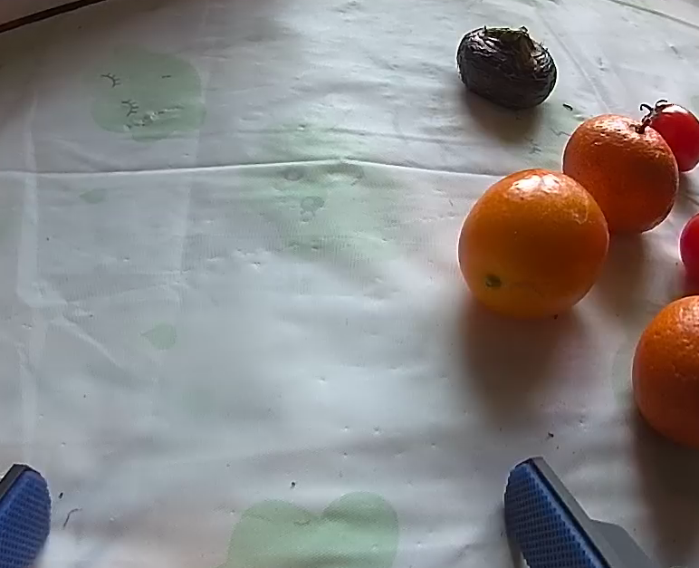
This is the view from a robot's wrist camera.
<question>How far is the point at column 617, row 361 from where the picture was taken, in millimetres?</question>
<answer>It's 142 millimetres away.</answer>
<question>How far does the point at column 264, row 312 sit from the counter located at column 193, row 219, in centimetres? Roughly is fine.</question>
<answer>They're about 4 centimetres apart.</answer>
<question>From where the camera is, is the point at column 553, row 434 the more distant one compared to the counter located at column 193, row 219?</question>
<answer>no</answer>
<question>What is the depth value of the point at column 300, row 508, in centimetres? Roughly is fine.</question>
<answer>Roughly 11 centimetres.</answer>
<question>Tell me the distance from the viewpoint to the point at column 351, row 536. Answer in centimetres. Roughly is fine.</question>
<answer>11 centimetres.</answer>
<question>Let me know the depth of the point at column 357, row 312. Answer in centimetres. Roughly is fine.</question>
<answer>Around 14 centimetres.</answer>
